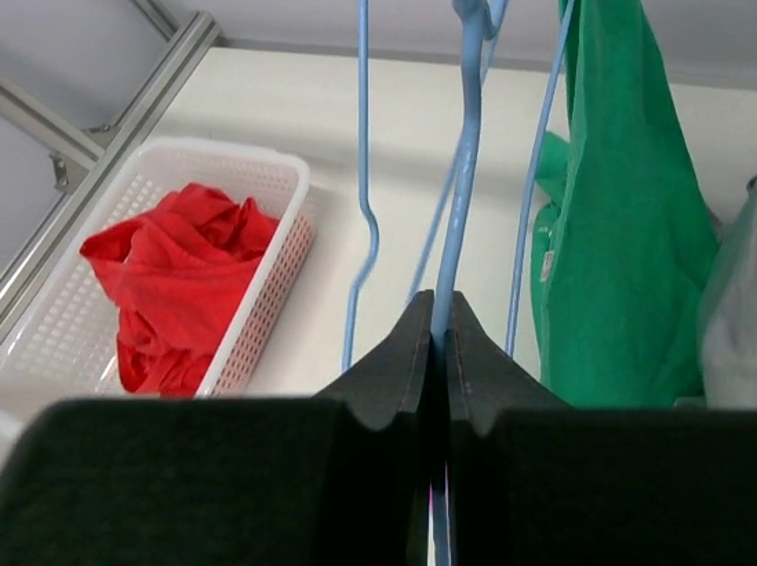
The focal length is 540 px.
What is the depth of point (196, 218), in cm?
57.1
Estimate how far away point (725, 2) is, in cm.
55.3
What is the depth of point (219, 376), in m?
0.500
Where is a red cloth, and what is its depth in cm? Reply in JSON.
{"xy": [175, 266], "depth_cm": 53.5}
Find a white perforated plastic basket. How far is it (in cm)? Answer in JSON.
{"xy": [62, 342], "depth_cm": 59.7}
